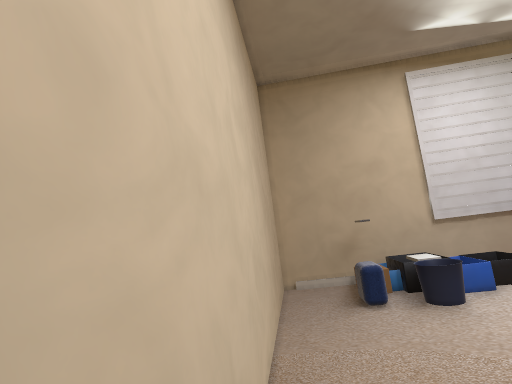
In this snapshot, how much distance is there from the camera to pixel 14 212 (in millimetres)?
265

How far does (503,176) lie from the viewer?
327.4cm

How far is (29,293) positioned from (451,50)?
4.54 metres

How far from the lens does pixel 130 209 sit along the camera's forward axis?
1.489 ft

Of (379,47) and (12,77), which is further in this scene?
(379,47)

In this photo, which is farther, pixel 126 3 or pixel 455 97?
pixel 455 97

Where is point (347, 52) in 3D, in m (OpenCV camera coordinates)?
(1.033, -1.576, 3.317)

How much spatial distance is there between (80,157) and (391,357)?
178.6cm

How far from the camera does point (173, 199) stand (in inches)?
24.56

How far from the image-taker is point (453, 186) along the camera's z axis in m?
3.34

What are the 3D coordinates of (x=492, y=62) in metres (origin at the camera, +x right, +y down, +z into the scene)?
(2.759, -1.511, 3.427)

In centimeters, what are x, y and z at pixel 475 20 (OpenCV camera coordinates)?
(226.3, -176.8, 302.8)

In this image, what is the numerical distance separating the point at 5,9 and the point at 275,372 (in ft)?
5.73

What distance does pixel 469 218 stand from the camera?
332.0 cm

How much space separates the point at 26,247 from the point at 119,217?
15.2 centimetres

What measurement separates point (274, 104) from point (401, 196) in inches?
75.20

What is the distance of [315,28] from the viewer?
2835mm

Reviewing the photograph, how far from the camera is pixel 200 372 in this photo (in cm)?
63.7

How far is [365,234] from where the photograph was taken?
345.1cm

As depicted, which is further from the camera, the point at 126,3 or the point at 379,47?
the point at 379,47

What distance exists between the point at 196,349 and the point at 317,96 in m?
3.56

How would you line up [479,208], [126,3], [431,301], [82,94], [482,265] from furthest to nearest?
[479,208], [482,265], [431,301], [126,3], [82,94]

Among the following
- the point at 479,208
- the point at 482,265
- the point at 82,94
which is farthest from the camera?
the point at 479,208
